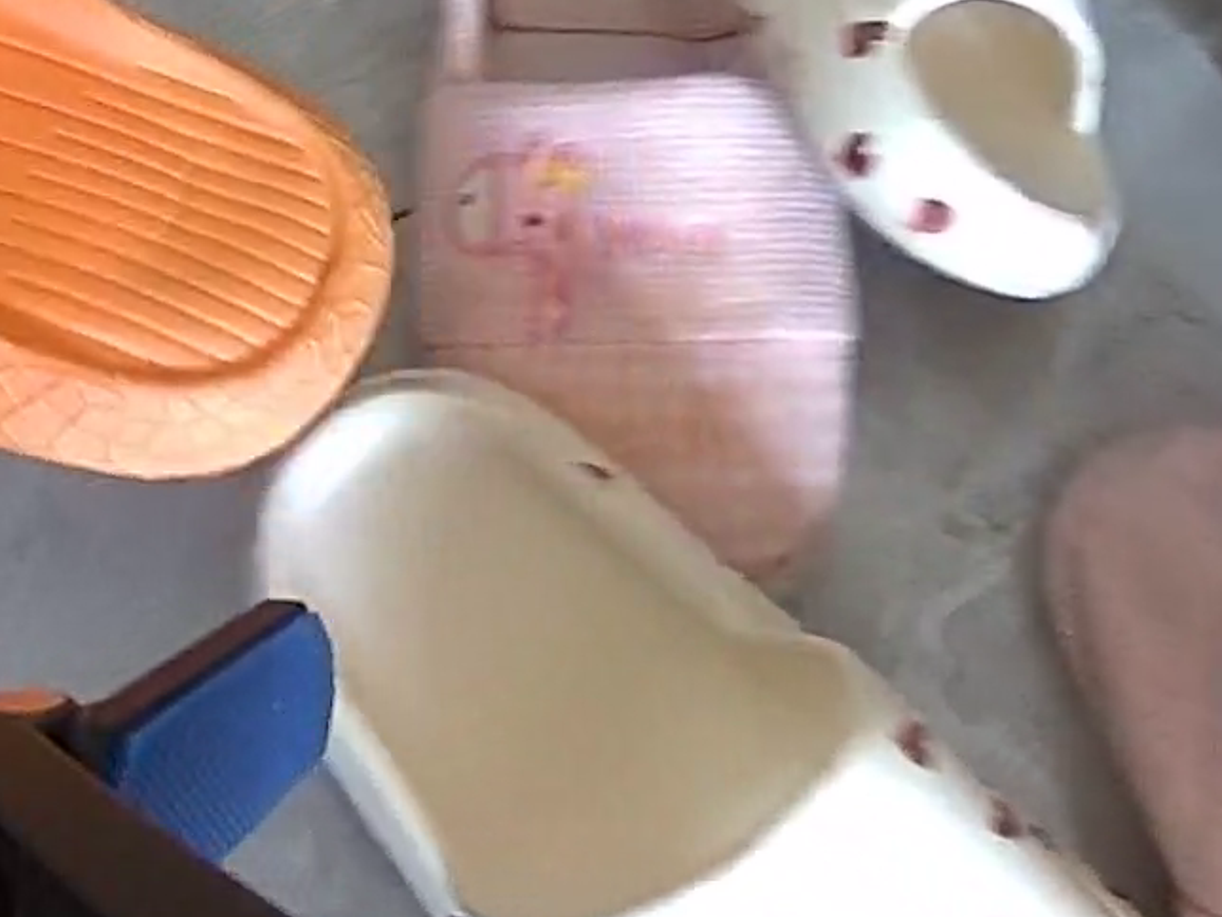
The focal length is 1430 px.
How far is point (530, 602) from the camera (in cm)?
28.6
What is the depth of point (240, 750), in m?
0.11
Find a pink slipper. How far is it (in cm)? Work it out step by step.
Position in the image: (630, 253)
Edges: (430, 222), (846, 228)
Size in pixels = sqrt((846 - 430)^2 + (228 - 222)^2) = 416 px
Actual size: about 10.4 cm
Distance from the camera = focal length * actual size / size in pixels = 1430 * 10.4 / 416 = 35.8 cm
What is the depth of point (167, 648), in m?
0.32
